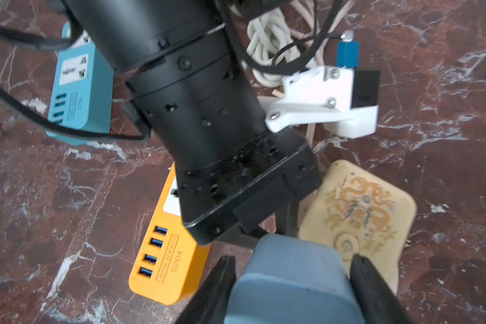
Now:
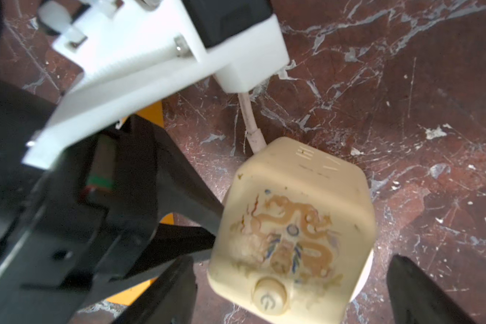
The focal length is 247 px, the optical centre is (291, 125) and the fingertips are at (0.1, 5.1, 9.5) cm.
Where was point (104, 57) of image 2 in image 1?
[296, 93]
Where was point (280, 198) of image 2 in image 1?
[360, 178]
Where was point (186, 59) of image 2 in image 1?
[331, 109]
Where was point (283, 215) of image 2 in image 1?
[361, 189]
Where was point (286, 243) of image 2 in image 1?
[361, 207]
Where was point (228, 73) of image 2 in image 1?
[347, 124]
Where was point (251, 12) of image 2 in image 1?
[368, 99]
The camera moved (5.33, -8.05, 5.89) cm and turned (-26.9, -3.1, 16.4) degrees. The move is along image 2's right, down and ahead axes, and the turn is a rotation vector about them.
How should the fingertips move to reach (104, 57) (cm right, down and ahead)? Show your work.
Same point in image 1: (296, 93)
Lens distortion: small
Corrected for the turn = (296, 93) rotated by (26.9, 3.1, -16.4) degrees = (282, -44)
Shift in x = 282 - 104 = 178 px
Pixels from centre = 282 - 291 = -9 px
Depth = (focal length * move right - pixels from centre * move ahead) / shift = (247 * 5.33 - (-9) * 5.89) / 178 = (1316.51 - (-53.01)) / 178 = 1369.52 / 178 = 7.7 cm
Right of the camera = (x - centre x) * depth / focal length = (104 - 291) * 7.7 / 247 = -5.8 cm
Down from the camera = (y - centre y) * depth / focal length = (57 - 125) * 7.7 / 247 = -2.1 cm
From the fingertips = (right, down, depth) - fingertips = (-5.8, -2.1, 7.7) - (0.1, 5.1, 9.5) = (-5.9, -7.2, -1.8) cm
Between the fingers? no
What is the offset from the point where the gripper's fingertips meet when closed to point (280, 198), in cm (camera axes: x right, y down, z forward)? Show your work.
Same point in image 1: (360, 178)
Lens distortion: small
Corrected for the turn = (360, 178) rotated by (26.9, 3.1, -16.4) degrees = (373, 36)
Shift in y = 36 - 198 = -162 px
Pixels from centre = 36 - 125 = -89 px
Depth = (focal length * move down - pixels from centre * move ahead) / shift = (247 * (-8.05) - (-89) * 5.89) / (-162) = (-1988.35 - (-524.21)) / (-162) = -1464.14 / (-162) = 9.0 cm
Right of the camera ≈ -0.4 cm
Down from the camera ≈ 2.5 cm
From the fingertips = (right, down, depth) - fingertips = (-0.4, 2.5, 9.0) - (0.1, 5.1, 9.5) = (-0.5, -2.6, -0.5) cm
Between the fingers? no
